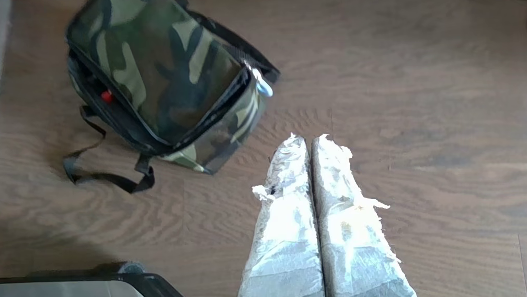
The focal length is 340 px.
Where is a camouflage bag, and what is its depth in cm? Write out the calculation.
Location: (170, 75)
Endpoints: (69, 47), (226, 159)
Span in the image = √((226 − 69)² + (159 − 47)²) = 193 px
True span ≈ 32.6 cm
Distance from the camera = focal length × true span ÷ span in the image = 340 × 32.6 ÷ 193 = 57.4 cm
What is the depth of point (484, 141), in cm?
63.2
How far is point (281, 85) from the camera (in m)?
0.694
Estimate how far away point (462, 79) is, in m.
0.658
